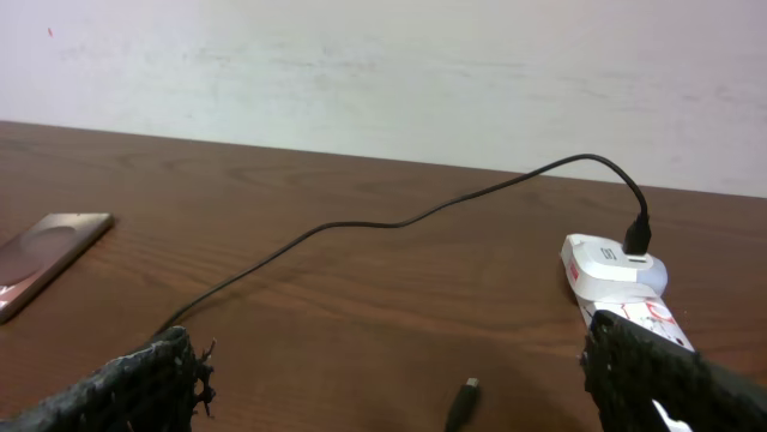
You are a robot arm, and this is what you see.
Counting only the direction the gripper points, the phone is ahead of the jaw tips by 25.8 cm.
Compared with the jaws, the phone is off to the left.
